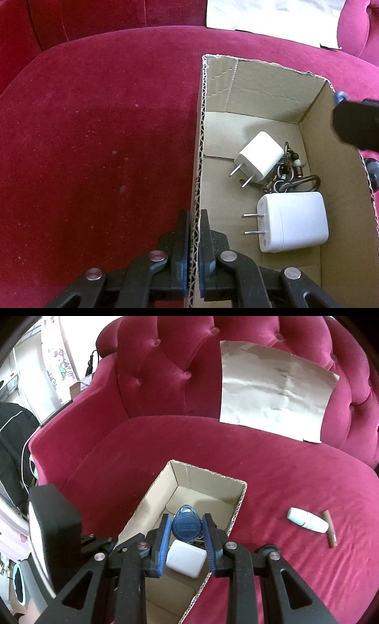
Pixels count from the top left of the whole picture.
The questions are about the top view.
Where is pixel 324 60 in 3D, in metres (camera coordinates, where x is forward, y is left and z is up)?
(0.297, -0.253, 0.181)

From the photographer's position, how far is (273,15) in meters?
0.32

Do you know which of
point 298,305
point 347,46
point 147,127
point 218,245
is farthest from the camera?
point 347,46

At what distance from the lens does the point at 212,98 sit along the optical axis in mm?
190

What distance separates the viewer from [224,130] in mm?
194

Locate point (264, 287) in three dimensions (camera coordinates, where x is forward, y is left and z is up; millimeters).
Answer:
(58, -27, -47)

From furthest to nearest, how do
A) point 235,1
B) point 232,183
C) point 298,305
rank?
point 235,1 → point 232,183 → point 298,305

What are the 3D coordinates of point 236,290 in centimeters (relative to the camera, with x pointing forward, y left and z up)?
(6.2, -1.7, -5.0)

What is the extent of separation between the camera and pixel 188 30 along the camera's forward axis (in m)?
0.32

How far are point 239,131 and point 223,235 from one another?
12.1 cm

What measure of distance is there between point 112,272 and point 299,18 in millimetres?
492

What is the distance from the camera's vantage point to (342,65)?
0.30 meters

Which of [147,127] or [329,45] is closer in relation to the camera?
[147,127]

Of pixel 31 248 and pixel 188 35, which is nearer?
pixel 31 248

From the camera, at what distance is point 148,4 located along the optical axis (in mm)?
320

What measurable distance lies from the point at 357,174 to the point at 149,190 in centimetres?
16.2

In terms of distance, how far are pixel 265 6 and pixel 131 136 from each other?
14.31 inches

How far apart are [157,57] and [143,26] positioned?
15.7cm

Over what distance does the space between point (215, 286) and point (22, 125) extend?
284mm

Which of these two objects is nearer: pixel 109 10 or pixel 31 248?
pixel 31 248

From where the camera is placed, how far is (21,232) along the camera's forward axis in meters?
0.14

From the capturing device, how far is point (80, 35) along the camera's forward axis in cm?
35.3

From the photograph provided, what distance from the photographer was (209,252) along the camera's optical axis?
81 millimetres
